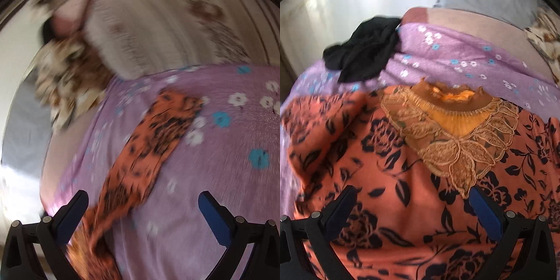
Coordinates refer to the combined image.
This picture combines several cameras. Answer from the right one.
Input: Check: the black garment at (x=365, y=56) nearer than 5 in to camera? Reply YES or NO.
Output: NO
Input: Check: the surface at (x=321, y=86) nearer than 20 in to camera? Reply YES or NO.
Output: YES
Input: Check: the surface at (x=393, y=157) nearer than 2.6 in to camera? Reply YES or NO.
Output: NO
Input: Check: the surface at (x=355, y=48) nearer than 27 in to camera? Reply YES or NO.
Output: YES
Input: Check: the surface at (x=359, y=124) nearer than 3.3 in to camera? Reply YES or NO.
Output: NO
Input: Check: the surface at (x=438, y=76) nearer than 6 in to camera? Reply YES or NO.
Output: NO
